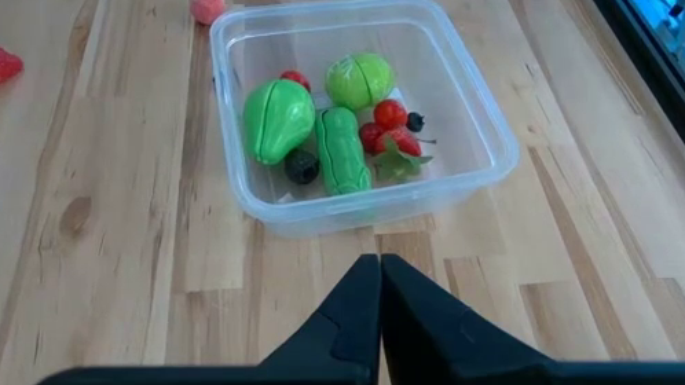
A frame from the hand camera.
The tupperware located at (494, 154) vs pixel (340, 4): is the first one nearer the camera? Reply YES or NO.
YES

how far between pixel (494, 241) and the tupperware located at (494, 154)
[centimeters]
About 7.0cm, straight-line.

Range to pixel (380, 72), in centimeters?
I'd estimate 33.4cm.

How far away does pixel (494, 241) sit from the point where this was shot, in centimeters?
Depth: 31.4cm.

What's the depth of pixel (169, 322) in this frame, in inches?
Around 10.4in.

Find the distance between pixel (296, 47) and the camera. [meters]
Roughly 0.337m.

